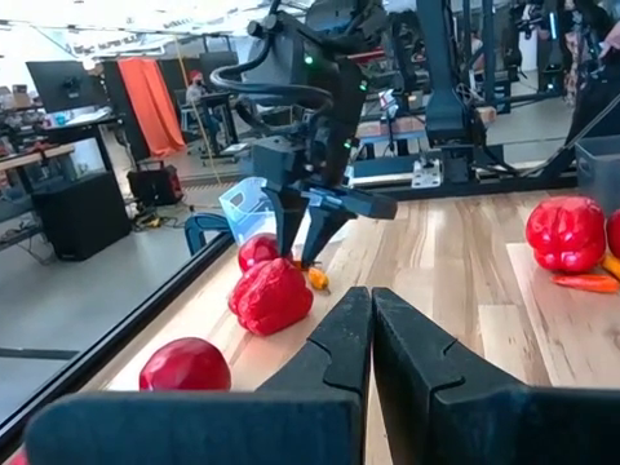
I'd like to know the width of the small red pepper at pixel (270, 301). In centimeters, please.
Around 8.0cm across.
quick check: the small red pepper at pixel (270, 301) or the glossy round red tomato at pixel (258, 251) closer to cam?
The small red pepper is the nearer one.
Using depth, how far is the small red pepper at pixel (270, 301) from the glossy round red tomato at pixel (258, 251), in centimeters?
It's about 9.9cm.
